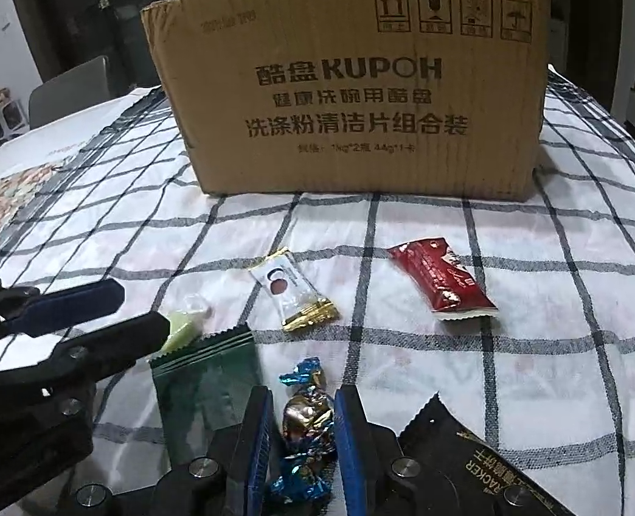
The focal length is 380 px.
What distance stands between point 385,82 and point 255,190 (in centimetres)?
12.0

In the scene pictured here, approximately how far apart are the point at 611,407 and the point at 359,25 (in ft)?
0.70

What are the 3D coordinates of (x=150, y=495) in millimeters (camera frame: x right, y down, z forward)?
(-36, 51, 64)

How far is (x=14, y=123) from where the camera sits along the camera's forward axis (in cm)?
153.0

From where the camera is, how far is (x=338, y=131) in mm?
215

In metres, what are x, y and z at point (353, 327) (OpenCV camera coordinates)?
(0.016, 0.032, 0.170)

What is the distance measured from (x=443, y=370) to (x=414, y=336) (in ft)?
0.07

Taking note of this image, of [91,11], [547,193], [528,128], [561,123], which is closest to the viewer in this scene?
[528,128]

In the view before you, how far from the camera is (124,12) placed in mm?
1290

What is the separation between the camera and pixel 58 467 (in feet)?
0.22

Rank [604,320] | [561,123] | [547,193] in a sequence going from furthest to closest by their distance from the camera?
[561,123]
[547,193]
[604,320]

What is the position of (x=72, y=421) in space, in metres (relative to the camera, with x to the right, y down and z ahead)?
(-0.068, 0.043, 0.080)

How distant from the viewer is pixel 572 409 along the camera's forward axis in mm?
121

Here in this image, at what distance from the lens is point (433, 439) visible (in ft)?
0.39

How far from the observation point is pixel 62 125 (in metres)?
0.68

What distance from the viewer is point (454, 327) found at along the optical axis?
163 millimetres

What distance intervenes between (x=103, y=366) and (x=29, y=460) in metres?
0.05

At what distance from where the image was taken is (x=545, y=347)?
0.14 meters

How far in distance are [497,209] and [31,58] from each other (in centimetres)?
222.7

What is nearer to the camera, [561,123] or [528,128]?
[528,128]

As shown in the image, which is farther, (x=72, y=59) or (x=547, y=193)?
(x=72, y=59)

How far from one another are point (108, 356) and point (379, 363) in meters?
0.11

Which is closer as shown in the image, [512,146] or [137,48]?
[512,146]
